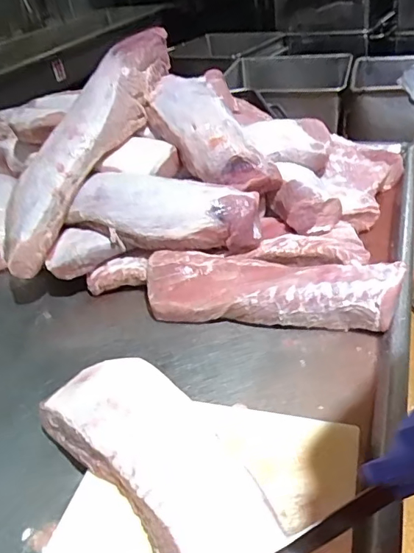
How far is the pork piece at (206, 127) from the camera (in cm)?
87.7
